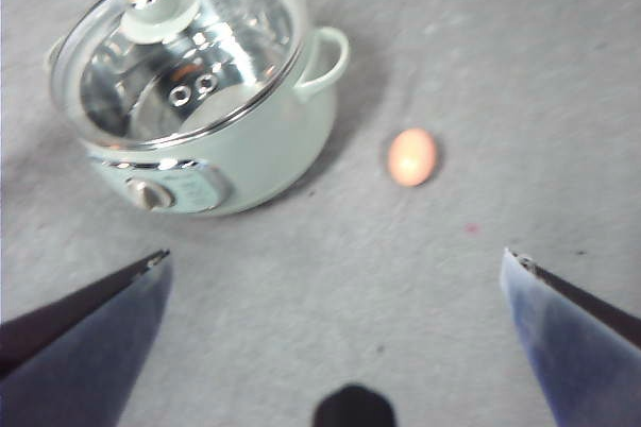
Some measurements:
Suppose the picture is reflected across a vertical line. Would the egg at (411,158) then sit to the left or right of the lid?
Left.
If you slide a sheet of paper up over the printed photo from its bottom edge, which of the lid or the egg at (411,158) gets hidden first?
The egg.
Could the gripper sweep through the whole left half of the photo and hit the part of the pot at (197,75)?
Yes.
If this image were projected onto a thin translucent screen, which side of the egg at (411,158) would the lid seem to be on, left or right, to someone standing beside the projector?
Left.
If the image is revealed gradually from the bottom up, which of the lid or the egg at (411,158) appears last?
The lid.
